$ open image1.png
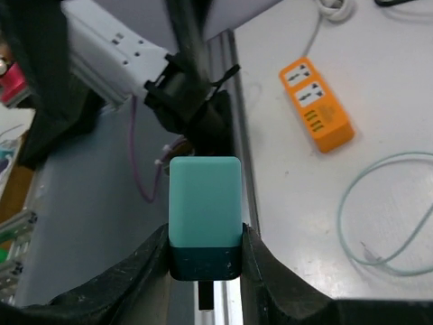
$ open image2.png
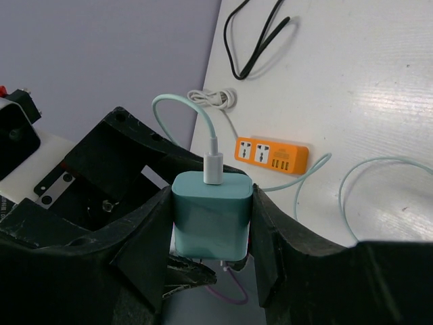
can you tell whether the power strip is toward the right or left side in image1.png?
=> right
